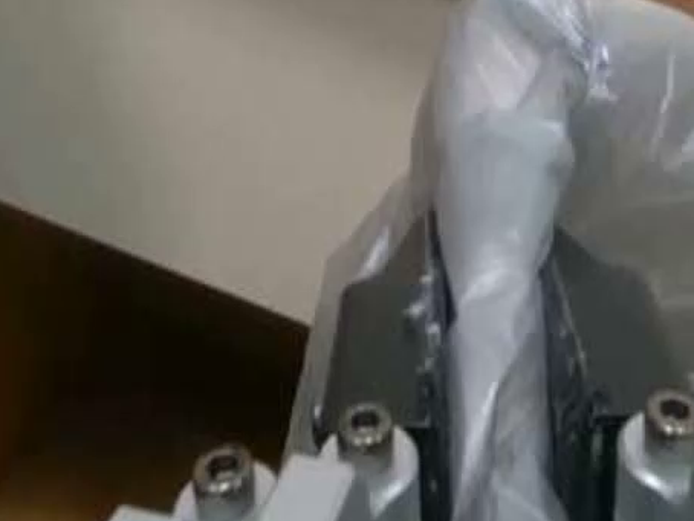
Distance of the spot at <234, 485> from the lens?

9.6 centimeters

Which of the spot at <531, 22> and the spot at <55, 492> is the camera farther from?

the spot at <55, 492>

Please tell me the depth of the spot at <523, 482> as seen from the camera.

11.1 centimeters

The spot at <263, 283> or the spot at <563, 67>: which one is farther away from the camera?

the spot at <263, 283>

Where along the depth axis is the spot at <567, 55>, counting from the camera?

14.3 centimeters

